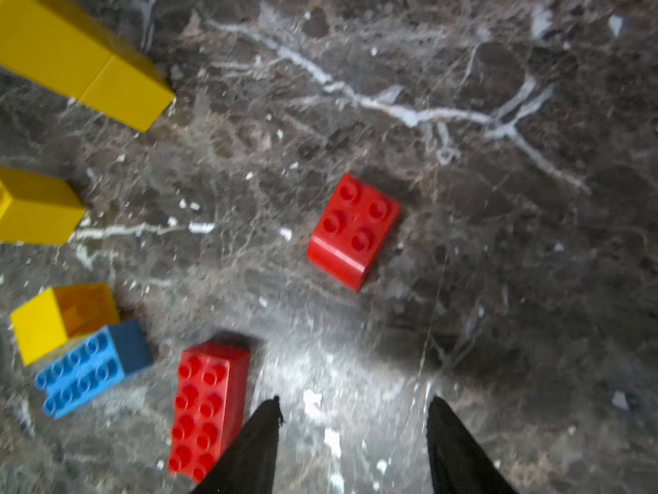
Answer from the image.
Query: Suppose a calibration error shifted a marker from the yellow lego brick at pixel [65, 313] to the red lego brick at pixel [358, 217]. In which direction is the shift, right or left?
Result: right
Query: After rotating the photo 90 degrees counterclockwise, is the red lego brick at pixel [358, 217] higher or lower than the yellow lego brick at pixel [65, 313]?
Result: higher
